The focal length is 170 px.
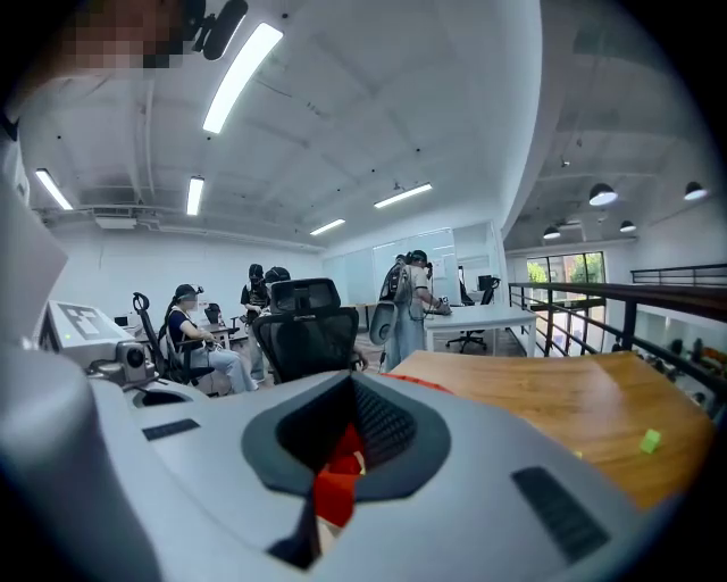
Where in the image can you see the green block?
(650, 440)

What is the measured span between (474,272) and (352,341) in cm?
481.5

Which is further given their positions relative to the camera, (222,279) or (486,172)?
(222,279)

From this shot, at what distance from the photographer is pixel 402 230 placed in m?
4.219

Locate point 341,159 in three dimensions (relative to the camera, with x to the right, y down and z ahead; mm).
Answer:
(-238, -2522, 2848)

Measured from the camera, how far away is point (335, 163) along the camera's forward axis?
2.928 m

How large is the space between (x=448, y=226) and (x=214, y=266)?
5.634 meters

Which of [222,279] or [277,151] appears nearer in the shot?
[277,151]

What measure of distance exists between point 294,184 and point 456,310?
396.8 cm

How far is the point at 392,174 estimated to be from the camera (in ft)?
10.898

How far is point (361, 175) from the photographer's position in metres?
3.362

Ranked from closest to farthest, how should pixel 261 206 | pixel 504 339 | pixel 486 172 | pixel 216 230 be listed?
pixel 504 339 → pixel 486 172 → pixel 216 230 → pixel 261 206

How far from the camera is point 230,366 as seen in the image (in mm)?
1475

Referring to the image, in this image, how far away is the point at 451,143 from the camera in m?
2.327

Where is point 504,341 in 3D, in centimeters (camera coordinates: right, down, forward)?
(248.9, 85.0, 222.2)

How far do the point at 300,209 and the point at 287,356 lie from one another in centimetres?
463.3

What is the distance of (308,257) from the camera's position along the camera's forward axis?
563.0cm

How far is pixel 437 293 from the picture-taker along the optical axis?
12.304 feet
